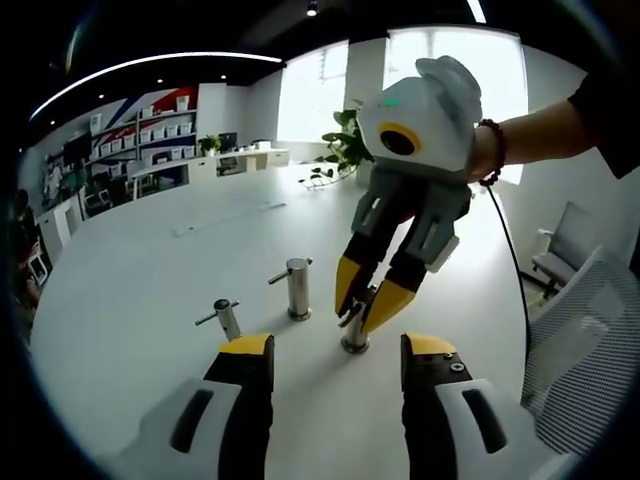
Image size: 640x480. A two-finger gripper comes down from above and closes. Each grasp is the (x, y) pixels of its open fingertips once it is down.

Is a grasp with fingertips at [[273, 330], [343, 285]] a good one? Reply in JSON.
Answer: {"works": false, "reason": "misses"}

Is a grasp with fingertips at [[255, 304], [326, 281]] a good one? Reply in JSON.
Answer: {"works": true}

